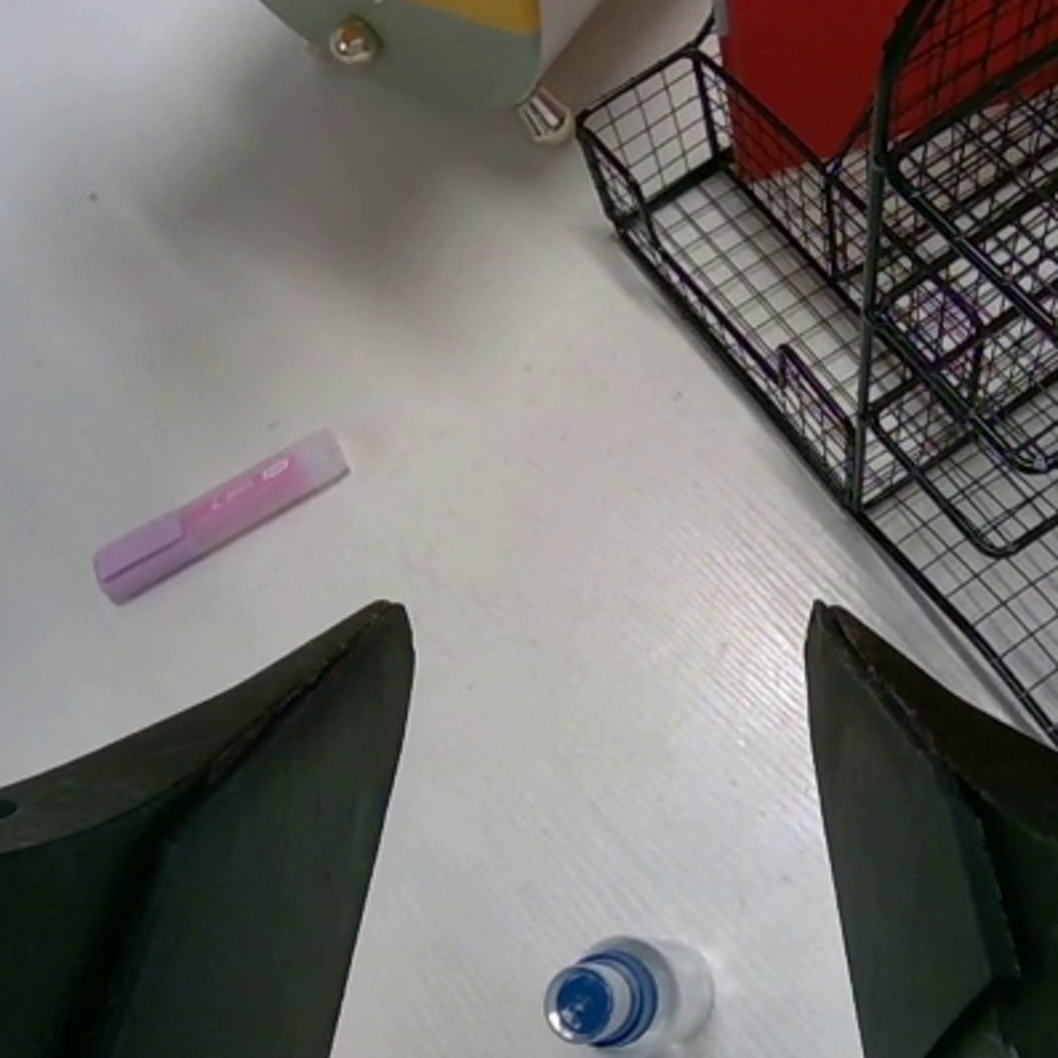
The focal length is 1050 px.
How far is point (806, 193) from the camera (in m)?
0.48
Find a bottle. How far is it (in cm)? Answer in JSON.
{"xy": [635, 998], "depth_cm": 25.9}
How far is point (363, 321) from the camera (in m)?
0.50
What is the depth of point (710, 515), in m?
0.42
